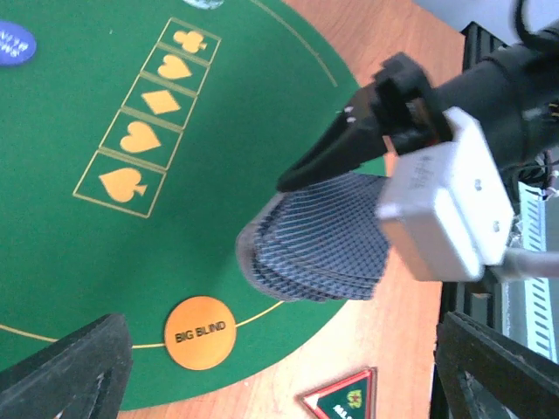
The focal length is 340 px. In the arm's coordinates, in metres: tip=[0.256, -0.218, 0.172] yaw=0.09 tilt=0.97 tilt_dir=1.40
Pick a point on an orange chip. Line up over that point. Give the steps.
Orange chip: pixel (201, 329)
Where the gripper would land: (197, 366)
Gap right in the image ≈ 0.000 m
Gap up in the image ≈ 0.023 m
Image right, in the arm's axes = (cos(yaw), sin(yaw)) = (cos(0.09), sin(0.09)) = (0.996, 0.090)
Image up, in the arm's axes = (-sin(yaw), cos(yaw)) = (-0.090, 0.996)
Move = gap right × image right + gap up × image up = 0.000 × (0.996, 0.090) + 0.023 × (-0.090, 0.996) = (-0.002, 0.023) m
Goal = tip + move = (0.256, -0.218) + (-0.002, 0.023) = (0.254, -0.195) m
Distance to move = √((-0.002)² + 0.023²) = 0.023 m
Lined up already (within 0.02 m)? 0.023 ≥ 0.02, so no
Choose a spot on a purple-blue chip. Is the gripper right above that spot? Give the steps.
Purple-blue chip: pixel (18, 44)
Where the gripper would land: (197, 366)
Gap right in the image ≈ -0.174 m
Gap up in the image ≈ 0.236 m
Image right, in the arm's axes = (cos(yaw), sin(yaw)) = (cos(0.09), sin(0.09)) = (0.996, 0.090)
Image up, in the arm's axes = (-sin(yaw), cos(yaw)) = (-0.090, 0.996)
Move = gap right × image right + gap up × image up = -0.174 × (0.996, 0.090) + 0.236 × (-0.090, 0.996) = (-0.195, 0.219) m
Goal = tip + move = (0.256, -0.218) + (-0.195, 0.219) = (0.061, 0.001) m
Distance to move = √((-0.195)² + 0.219²) = 0.293 m
Lined up (within 0.02 m)? 0.293 ≥ 0.02, so no
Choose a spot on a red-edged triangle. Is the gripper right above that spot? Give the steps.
Red-edged triangle: pixel (348, 399)
Where the gripper would land: (197, 366)
Gap right in the image ≈ 0.116 m
Gap up in the image ≈ -0.020 m
Image right, in the arm's axes = (cos(yaw), sin(yaw)) = (cos(0.09), sin(0.09)) = (0.996, 0.090)
Image up, in the arm's axes = (-sin(yaw), cos(yaw)) = (-0.090, 0.996)
Move = gap right × image right + gap up × image up = 0.116 × (0.996, 0.090) + (-0.020) × (-0.090, 0.996) = (0.117, -0.009) m
Goal = tip + move = (0.256, -0.218) + (0.117, -0.009) = (0.373, -0.227) m
Distance to move = √(0.117² + (-0.009)²) = 0.117 m
Lined up (within 0.02 m)? 0.117 ≥ 0.02, so no
